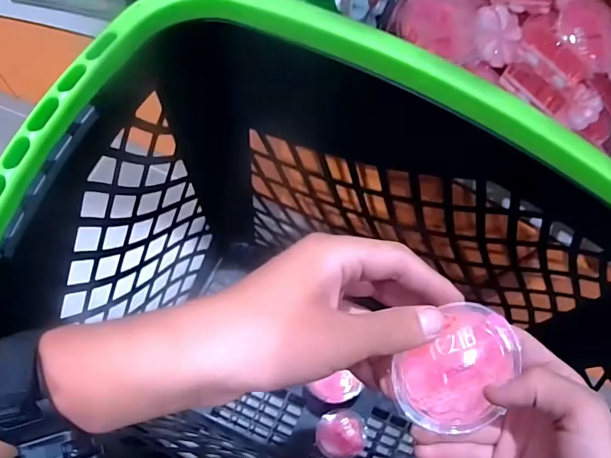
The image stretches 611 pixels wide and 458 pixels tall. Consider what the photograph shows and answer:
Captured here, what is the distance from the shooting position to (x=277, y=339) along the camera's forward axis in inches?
7.24

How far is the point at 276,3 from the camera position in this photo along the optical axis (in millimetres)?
307

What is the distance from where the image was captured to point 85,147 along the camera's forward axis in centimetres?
32.4

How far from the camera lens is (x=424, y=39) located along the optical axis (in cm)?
35.5

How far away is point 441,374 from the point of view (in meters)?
0.227

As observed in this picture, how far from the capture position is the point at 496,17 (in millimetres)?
365

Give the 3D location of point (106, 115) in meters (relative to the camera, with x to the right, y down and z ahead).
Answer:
(-0.148, -0.091, 0.329)

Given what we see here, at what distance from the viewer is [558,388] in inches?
7.38

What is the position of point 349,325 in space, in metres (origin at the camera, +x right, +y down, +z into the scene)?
(0.019, 0.040, 0.194)

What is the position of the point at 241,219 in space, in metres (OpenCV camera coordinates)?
(-0.080, -0.013, 0.597)

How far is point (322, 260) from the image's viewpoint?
0.687ft

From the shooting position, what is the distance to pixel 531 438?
0.218 meters

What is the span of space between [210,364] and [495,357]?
0.146 metres
